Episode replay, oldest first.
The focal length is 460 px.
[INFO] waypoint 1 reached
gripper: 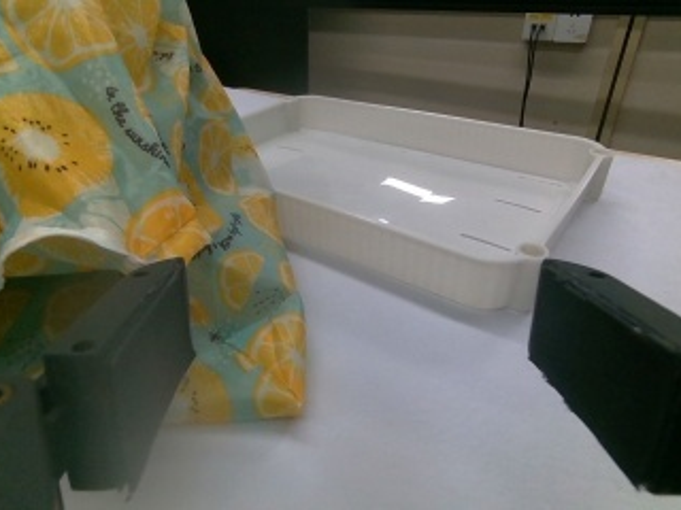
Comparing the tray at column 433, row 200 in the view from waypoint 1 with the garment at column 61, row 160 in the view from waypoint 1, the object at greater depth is the tray.
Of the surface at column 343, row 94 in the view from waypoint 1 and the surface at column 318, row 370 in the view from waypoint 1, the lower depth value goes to the surface at column 318, row 370 in the view from waypoint 1.
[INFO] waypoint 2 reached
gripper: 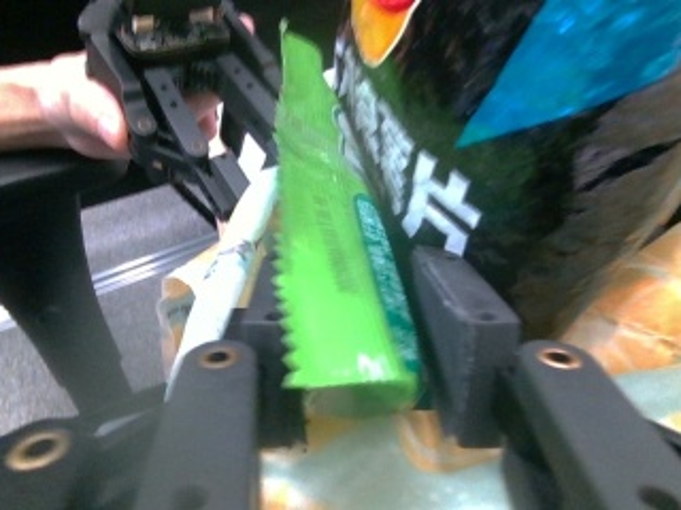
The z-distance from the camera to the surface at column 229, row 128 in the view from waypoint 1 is 25.0 centimetres.
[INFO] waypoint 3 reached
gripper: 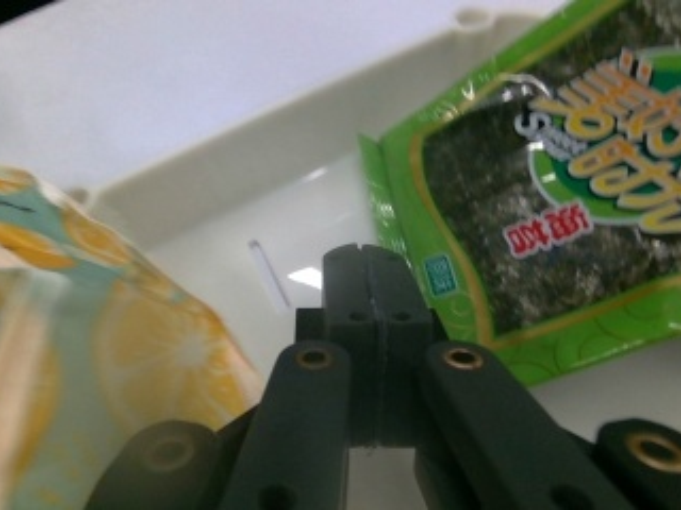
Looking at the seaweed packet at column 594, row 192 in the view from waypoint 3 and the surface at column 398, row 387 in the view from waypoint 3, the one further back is the seaweed packet at column 594, row 192 in the view from waypoint 3.
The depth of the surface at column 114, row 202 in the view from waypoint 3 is 16.1 centimetres.
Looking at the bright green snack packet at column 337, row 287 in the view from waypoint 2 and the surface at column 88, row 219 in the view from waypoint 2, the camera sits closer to the bright green snack packet at column 337, row 287 in the view from waypoint 2.
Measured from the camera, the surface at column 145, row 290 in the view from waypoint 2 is 130.3 centimetres away.
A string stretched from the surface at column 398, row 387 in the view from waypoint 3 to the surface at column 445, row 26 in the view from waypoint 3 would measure 14.7 centimetres.
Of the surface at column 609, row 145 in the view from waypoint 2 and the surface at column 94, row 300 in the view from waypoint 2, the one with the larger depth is the surface at column 94, row 300 in the view from waypoint 2.
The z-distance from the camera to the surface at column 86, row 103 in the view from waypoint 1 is 14.1 centimetres.
